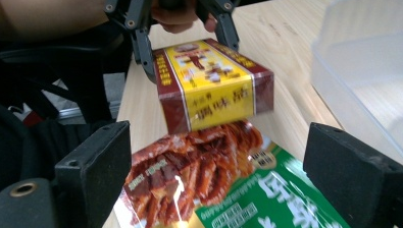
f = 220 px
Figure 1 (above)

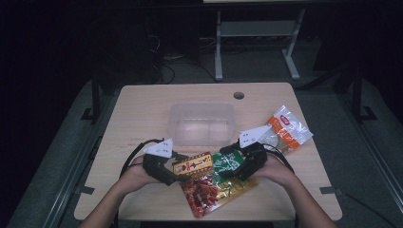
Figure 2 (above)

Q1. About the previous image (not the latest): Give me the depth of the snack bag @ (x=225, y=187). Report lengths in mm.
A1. 191

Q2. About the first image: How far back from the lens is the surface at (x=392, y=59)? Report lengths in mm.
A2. 244

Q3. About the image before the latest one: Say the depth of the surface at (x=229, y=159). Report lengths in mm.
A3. 210

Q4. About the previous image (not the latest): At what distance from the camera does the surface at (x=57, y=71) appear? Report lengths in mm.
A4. 420

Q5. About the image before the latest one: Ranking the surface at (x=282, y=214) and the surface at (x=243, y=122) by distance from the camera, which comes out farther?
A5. surface at (x=243, y=122)

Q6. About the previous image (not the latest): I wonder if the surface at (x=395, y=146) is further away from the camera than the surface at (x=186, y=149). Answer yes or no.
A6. no

